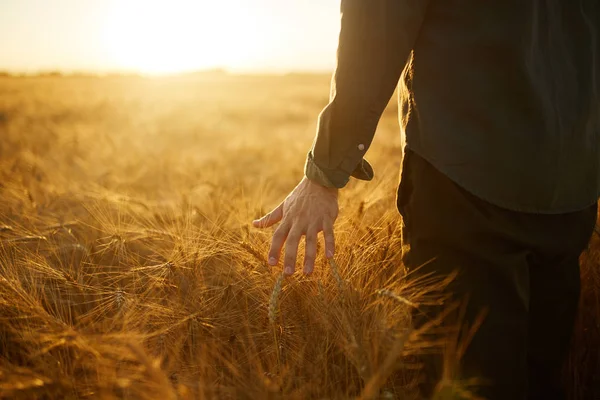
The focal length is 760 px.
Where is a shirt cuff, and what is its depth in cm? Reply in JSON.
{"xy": [336, 173], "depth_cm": 136.3}
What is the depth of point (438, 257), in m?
1.40
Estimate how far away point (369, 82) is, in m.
1.31
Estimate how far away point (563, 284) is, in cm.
148.9
